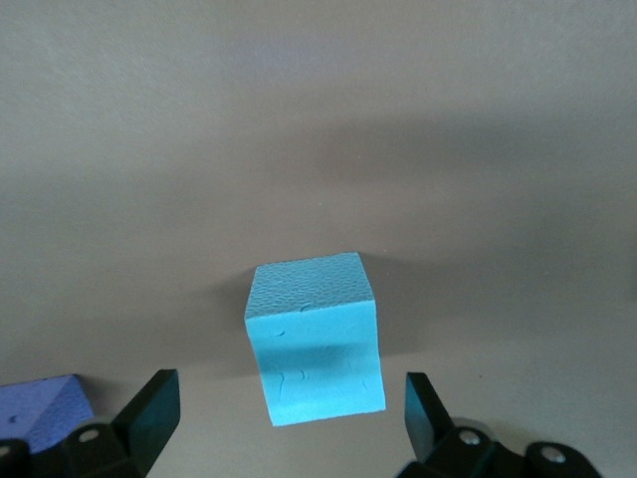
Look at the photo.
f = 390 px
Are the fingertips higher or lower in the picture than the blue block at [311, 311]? In the picture, the fingertips appear lower than the blue block at [311, 311].
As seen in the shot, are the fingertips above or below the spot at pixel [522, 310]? The fingertips appear below the spot at pixel [522, 310] in the shot.
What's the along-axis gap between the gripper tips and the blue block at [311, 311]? 1.1 centimeters ahead.
